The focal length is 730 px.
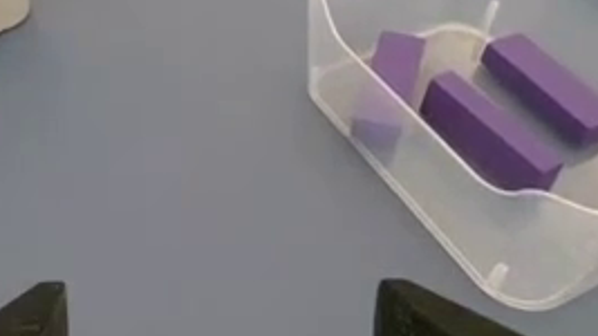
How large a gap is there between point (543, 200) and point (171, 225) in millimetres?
161

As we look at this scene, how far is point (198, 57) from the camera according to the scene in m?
0.428

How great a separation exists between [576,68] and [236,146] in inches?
7.45

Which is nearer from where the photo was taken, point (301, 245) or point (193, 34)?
point (301, 245)

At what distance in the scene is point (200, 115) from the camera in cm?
39.7

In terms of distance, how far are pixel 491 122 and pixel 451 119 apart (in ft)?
0.073

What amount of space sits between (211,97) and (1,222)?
0.137 metres

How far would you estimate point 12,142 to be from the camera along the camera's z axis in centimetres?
36.8

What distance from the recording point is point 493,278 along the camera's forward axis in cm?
33.3

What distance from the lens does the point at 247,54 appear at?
434mm

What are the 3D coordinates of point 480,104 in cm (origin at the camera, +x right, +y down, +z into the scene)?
(8.6, -3.1, 38.4)

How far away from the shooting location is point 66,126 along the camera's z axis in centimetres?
38.0

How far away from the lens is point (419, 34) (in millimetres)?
455

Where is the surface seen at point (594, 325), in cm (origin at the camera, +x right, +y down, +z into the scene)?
(12.2, 6.8, 33.8)

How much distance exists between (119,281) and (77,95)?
0.127 meters

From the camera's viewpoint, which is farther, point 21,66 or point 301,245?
point 21,66

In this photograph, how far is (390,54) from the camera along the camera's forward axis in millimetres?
418

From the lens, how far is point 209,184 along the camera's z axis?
1.199 ft

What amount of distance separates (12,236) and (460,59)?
27.3cm

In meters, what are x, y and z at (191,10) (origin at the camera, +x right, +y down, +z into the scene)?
(-0.070, -0.100, 0.458)
